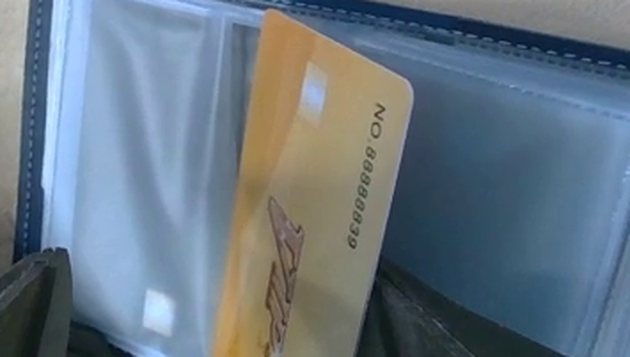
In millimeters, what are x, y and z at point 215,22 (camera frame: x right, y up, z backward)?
(-22, 35, -168)

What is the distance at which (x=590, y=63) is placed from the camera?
0.153 m

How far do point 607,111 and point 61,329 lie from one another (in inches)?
4.21

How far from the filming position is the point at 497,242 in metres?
0.161

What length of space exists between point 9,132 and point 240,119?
0.237ft

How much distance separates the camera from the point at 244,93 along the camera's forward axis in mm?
170

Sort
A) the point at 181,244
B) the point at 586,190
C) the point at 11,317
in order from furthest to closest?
the point at 181,244
the point at 586,190
the point at 11,317

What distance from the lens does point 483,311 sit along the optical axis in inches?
6.54

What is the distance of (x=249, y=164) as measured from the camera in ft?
0.515

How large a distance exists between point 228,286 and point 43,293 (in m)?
0.055

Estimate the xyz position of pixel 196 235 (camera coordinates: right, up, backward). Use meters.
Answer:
(-0.029, -0.013, -0.184)

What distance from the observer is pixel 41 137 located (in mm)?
191

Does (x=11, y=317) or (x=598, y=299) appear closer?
(x=11, y=317)

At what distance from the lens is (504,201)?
0.159 m

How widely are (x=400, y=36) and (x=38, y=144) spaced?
97 mm

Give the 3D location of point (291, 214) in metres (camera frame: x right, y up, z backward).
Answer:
(-0.005, -0.006, -0.144)

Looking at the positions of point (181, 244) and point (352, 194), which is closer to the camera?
point (352, 194)

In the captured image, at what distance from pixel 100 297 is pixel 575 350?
11.1 centimetres

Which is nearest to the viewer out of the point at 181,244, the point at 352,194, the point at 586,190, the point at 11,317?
the point at 11,317

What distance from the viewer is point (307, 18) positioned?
0.165m

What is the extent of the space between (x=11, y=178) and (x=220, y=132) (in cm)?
7.0

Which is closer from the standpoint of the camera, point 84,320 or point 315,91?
point 315,91

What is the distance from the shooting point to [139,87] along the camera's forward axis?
0.179m
